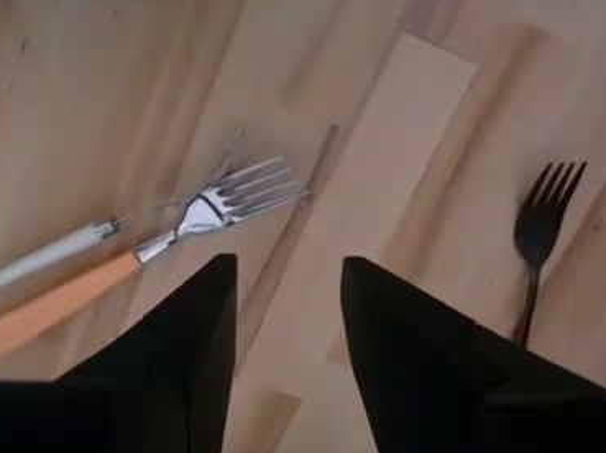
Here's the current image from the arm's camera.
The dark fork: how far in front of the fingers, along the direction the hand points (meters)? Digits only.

0.157

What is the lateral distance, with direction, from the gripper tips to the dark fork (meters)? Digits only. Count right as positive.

0.139

